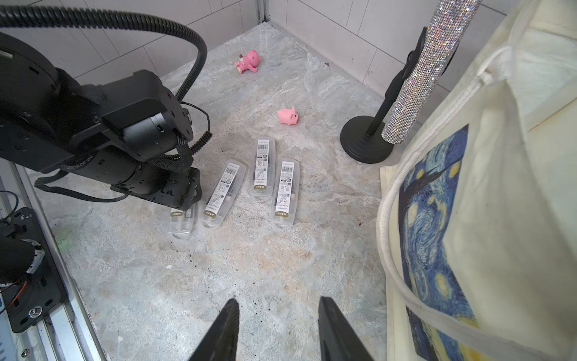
The distance from the fingertips to the canvas bag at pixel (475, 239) is 15.4 cm.
The lateral correction needed for the black stand at pixel (367, 148) is to the right.
